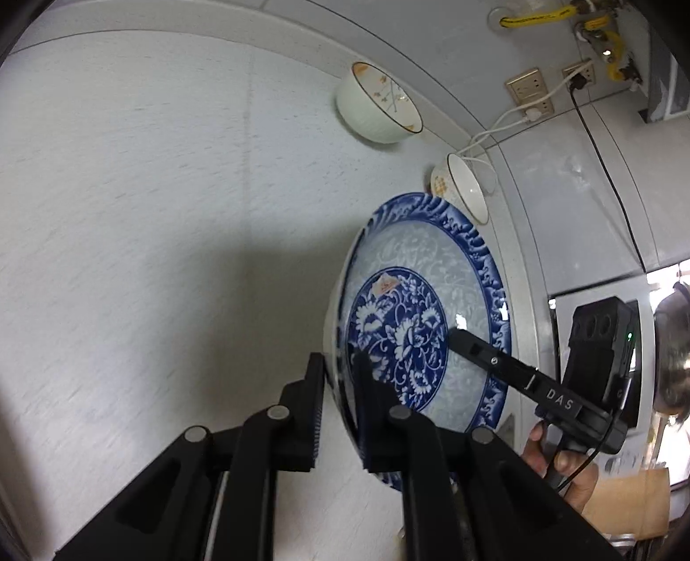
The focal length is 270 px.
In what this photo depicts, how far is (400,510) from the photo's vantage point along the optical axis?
0.20 metres

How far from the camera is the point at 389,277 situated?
0.509 ft

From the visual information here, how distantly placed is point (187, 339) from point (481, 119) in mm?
615

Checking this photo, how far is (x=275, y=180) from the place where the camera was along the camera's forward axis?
0.683 ft

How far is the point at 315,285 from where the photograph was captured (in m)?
0.21

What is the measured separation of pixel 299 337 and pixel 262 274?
5.2 centimetres

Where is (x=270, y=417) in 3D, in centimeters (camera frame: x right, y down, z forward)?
(-2.1, 3.9, 6.8)

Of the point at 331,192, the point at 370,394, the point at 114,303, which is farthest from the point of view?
the point at 331,192

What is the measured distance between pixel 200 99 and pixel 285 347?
22.4 cm

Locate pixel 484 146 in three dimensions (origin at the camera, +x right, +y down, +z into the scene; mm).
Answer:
(338, -328, 539)

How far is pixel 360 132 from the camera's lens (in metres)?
0.28

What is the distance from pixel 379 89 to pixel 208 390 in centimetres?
37.8

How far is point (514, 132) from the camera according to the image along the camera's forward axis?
479mm

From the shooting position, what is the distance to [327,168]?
0.25 m

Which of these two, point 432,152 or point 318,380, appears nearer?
point 318,380

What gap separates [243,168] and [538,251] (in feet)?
1.90

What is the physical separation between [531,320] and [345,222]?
1.585 feet

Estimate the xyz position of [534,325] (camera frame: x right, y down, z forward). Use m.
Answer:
(0.409, 0.094, 0.474)

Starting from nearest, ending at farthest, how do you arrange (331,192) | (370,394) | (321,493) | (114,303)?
(370,394), (114,303), (321,493), (331,192)

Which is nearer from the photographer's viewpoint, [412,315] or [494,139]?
[412,315]

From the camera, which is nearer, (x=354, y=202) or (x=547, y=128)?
(x=354, y=202)

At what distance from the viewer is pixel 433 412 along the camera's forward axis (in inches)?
6.06

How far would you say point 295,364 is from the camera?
0.597ft
